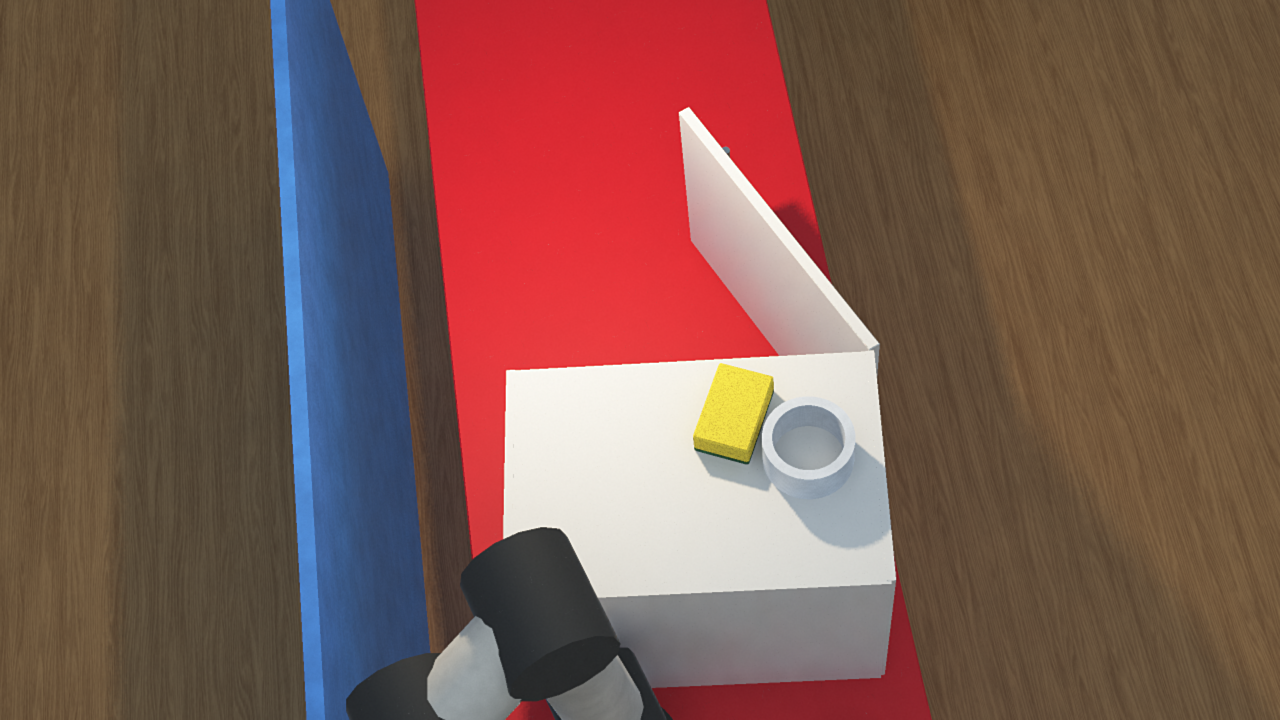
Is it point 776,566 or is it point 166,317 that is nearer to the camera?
point 776,566

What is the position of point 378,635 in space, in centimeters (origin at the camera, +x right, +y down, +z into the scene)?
(-34.7, 36.6, 241.0)

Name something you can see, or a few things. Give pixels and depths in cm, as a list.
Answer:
- sponge (733, 413): 192.3 cm

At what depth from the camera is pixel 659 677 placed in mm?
2080

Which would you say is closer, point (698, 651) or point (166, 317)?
point (698, 651)

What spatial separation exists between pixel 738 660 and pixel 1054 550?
3.327 feet

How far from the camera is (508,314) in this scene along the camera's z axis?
2.376 m

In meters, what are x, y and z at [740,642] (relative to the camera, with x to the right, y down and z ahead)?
(0.110, 0.309, 1.987)

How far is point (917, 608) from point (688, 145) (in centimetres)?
100.1

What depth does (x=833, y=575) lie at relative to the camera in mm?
1859

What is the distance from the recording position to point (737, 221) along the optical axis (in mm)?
2178

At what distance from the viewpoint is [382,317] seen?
295.4 centimetres

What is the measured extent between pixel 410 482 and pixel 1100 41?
152.1cm

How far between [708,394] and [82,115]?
198.0 cm

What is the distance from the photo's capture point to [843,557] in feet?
6.128

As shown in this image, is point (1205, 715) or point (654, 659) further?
point (1205, 715)

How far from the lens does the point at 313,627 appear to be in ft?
6.640

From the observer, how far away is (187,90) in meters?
3.486
